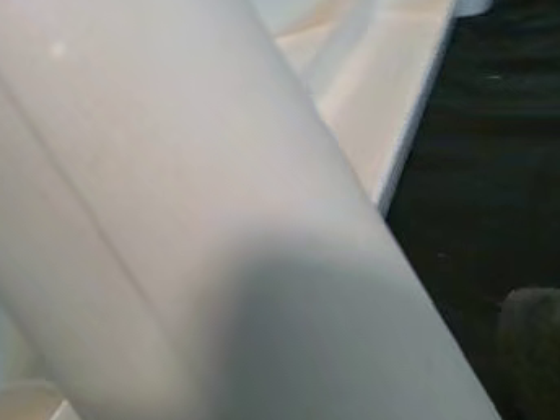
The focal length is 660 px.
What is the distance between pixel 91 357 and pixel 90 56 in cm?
2.6

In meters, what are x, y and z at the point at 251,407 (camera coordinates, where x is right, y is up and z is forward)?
(-0.002, -0.017, 0.055)

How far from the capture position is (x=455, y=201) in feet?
0.965

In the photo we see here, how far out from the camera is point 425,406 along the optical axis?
5.9 cm

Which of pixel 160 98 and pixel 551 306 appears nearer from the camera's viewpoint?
pixel 160 98

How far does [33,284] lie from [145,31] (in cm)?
2.4

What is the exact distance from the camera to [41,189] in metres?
0.057

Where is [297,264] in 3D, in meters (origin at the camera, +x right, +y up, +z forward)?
(0.002, -0.005, 0.058)

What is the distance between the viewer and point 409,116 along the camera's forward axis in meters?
0.314

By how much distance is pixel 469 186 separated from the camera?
1.000 feet

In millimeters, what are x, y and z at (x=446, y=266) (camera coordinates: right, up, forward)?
(66, -22, 256)

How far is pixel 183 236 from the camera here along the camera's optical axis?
0.184 ft

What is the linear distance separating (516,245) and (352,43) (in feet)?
0.500

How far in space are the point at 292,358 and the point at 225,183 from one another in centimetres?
1.6

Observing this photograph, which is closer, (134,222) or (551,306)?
(134,222)

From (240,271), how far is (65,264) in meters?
0.015

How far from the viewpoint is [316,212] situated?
0.200 ft

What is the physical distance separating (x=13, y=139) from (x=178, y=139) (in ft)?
0.045

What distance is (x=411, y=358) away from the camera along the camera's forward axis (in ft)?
0.198

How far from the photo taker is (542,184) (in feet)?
1.017
